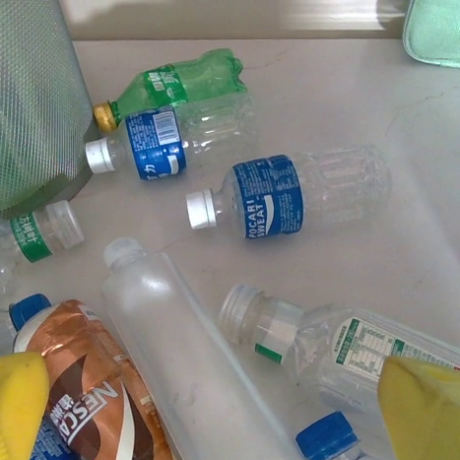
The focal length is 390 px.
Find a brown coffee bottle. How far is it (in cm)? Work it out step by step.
Location: (88, 394)
Edges: (50, 421), (141, 378)
Apparent size = sqrt((141 - 50)**2 + (421 - 378)**2) = 101 px
Physical size ~ 5.7 cm
Depth = focal length * physical size / apparent size = 390 * 5.7 / 101 = 22.0 cm
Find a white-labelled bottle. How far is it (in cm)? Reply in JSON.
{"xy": [349, 346], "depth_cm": 22.4}
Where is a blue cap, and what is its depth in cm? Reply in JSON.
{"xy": [324, 438], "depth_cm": 21.2}
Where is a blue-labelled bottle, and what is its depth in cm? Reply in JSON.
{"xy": [290, 192], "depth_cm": 29.3}
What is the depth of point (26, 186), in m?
0.34
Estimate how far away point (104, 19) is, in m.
0.56
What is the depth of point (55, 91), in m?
0.32
